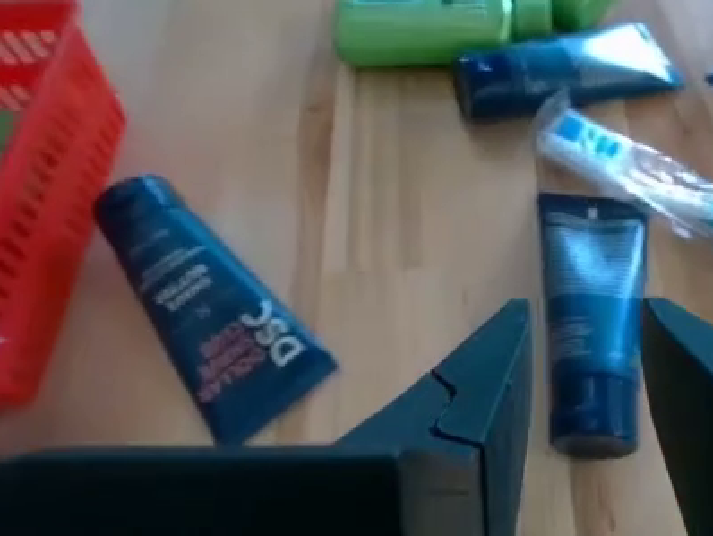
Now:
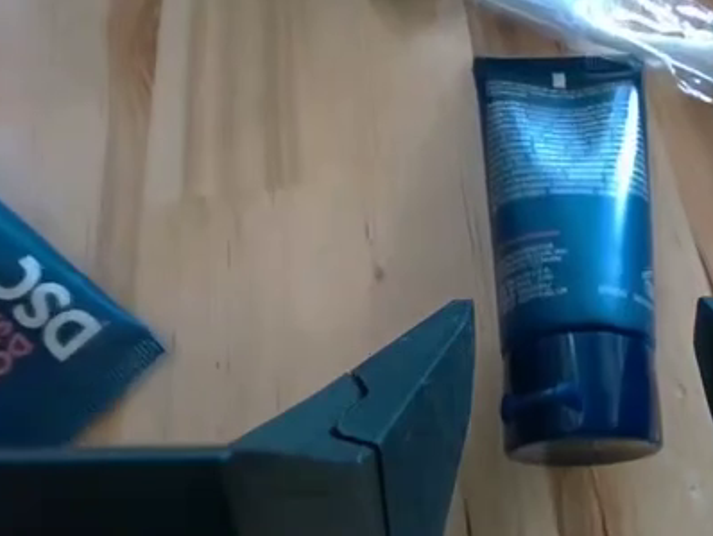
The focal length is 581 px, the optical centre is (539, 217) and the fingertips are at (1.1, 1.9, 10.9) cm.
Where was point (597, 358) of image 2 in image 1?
[605, 392]
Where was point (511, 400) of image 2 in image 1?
[555, 412]
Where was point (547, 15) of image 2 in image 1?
[587, 171]
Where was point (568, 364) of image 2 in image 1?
[589, 393]
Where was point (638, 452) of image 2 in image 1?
[624, 449]
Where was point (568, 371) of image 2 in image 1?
[589, 397]
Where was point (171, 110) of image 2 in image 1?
[339, 207]
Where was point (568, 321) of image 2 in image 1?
[591, 370]
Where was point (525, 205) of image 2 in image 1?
[568, 298]
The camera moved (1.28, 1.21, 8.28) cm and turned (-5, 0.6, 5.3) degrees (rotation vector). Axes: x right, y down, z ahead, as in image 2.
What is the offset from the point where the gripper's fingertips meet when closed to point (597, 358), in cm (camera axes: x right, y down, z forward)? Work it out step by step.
Same point in image 1: (605, 392)
Lens distortion: small
With the camera's turn undone = (605, 392) rotated by (5, -0.6, -5.3) degrees = (611, 332)
Shift in y = 332 - 358 = -26 px
Pixels from centre = 332 - 217 = 115 px
Depth = (focal length * move down - pixels from centre * move ahead) / shift = (581 * 1.21 - 115 * 8.28) / (-26) = (703.01 - 952.2) / (-26) = -249.19 / (-26) = 9.6 cm
Right of the camera = (x - centre x) * depth / focal length = (597 - 539) * 9.6 / 581 = 1.0 cm
Down from the camera = (y - centre y) * depth / focal length = (358 - 217) * 9.6 / 581 = 2.3 cm
From the fingertips = (right, down, depth) - fingertips = (1.0, 2.3, 9.6) - (1.1, 1.9, 10.9) = (-0.1, 0.4, -1.3) cm
If I closed now, would that point be between the fingertips? yes
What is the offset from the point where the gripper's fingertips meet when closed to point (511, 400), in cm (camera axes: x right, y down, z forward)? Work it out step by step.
Same point in image 1: (555, 412)
Lens distortion: small
With the camera's turn undone = (555, 412) rotated by (5, -0.6, -5.3) degrees = (564, 355)
Shift in x = 564 - 511 = 53 px
Pixels from centre = 564 - 539 = 25 px
Depth = (focal length * move right - pixels from centre * move ahead) / shift = (581 * 1.28 - 25 * 8.28) / 53 = (743.68 - 207) / 53 = 536.68 / 53 = 10.1 cm
Right of the camera = (x - centre x) * depth / focal length = (511 - 539) * 10.1 / 581 = -0.5 cm
Down from the camera = (y - centre y) * depth / focal length = (400 - 217) * 10.1 / 581 = 3.2 cm
From the fingertips = (right, down, depth) - fingertips = (-0.5, 3.2, 10.1) - (1.1, 1.9, 10.9) = (-1.6, 1.3, -0.8) cm
If I closed now, would that point be between the fingertips? yes
